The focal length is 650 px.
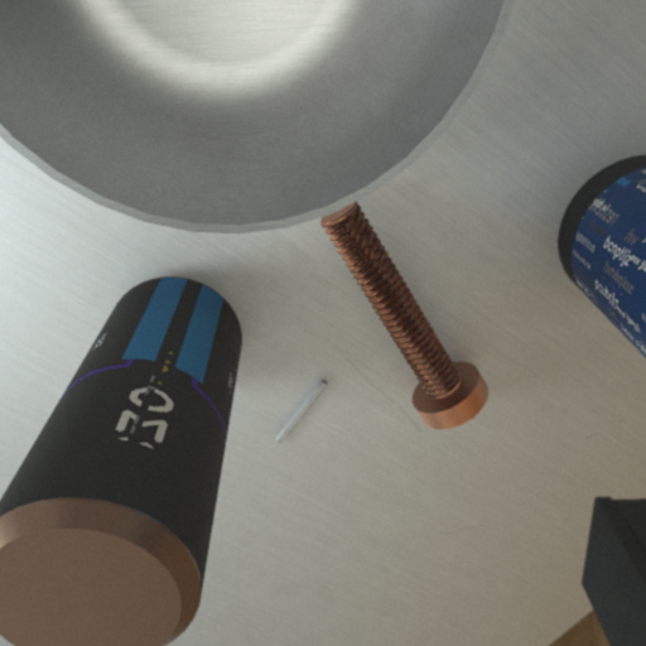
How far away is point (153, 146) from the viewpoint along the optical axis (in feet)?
0.720

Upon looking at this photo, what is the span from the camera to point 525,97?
0.758 feet

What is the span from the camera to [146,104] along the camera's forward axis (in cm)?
22.0

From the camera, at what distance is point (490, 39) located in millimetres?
191

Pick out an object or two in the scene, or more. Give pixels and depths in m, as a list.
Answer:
- bolt (408, 324): 0.245 m
- can (119, 486): 0.147 m

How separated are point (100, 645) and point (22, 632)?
1.8 cm

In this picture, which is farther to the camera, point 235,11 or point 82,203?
point 82,203

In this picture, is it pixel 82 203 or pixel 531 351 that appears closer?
pixel 82 203

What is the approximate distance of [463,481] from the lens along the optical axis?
0.309 m

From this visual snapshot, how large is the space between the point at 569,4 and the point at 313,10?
0.087 meters

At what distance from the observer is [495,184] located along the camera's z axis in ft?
0.804

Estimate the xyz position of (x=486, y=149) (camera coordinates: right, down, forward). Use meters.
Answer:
(0.060, -0.064, 0.239)

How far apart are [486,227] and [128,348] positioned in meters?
0.141

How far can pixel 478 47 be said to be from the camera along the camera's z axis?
0.194m

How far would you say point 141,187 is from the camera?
215 millimetres

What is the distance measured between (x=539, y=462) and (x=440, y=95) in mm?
184

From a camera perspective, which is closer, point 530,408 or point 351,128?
point 351,128

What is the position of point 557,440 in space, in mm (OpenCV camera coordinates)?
(109, 55, 300)
